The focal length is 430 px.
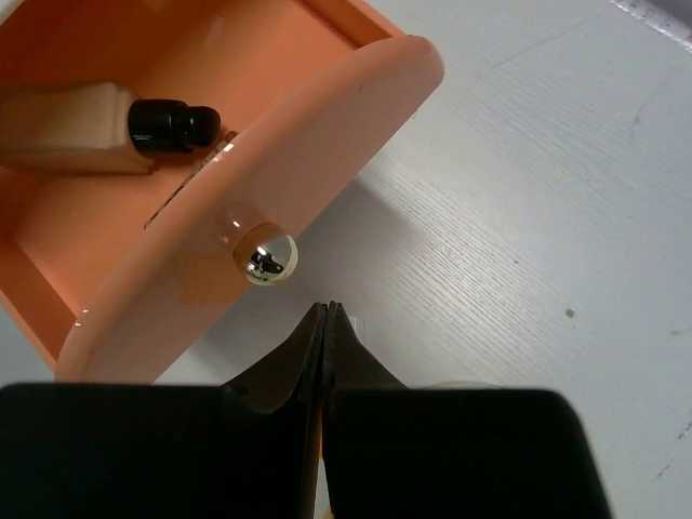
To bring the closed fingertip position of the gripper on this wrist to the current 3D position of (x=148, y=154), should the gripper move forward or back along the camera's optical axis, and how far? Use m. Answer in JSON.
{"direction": "forward", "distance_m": 0.030}

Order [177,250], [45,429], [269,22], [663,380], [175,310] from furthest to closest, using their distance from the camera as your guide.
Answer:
[663,380], [269,22], [175,310], [177,250], [45,429]

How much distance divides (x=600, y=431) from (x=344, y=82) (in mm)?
320

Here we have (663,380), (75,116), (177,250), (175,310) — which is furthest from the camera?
(663,380)

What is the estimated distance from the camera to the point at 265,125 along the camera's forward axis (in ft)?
0.380

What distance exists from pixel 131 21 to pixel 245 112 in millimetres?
74

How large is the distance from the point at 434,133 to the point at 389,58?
0.232m

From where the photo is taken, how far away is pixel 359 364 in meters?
0.090

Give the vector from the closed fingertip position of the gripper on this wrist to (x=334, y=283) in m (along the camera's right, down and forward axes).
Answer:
(-0.004, -0.002, 0.209)

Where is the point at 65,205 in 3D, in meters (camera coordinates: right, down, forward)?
(-0.130, -0.028, 0.194)

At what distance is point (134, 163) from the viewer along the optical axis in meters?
0.183

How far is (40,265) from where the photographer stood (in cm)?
18.9

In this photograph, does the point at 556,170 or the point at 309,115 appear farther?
the point at 556,170

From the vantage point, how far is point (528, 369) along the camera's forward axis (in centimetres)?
32.5

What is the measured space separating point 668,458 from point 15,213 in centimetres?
43.3

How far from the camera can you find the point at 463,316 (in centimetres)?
33.8

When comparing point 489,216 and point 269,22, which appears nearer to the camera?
point 269,22

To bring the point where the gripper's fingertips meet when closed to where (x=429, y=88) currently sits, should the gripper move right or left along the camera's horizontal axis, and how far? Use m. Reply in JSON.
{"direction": "right", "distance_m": 0.042}

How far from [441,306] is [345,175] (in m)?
0.195

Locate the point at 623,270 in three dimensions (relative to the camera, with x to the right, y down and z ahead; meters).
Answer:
(0.212, 0.004, 0.321)

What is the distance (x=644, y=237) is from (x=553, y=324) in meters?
0.096

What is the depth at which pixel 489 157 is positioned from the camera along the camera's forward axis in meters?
0.347

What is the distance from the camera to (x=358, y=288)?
355mm

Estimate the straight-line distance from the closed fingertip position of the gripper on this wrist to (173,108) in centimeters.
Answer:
10.5

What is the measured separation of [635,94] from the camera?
33.2 centimetres

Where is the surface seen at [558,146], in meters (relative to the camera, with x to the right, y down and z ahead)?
(0.171, -0.096, 0.338)

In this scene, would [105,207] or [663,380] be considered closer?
[105,207]
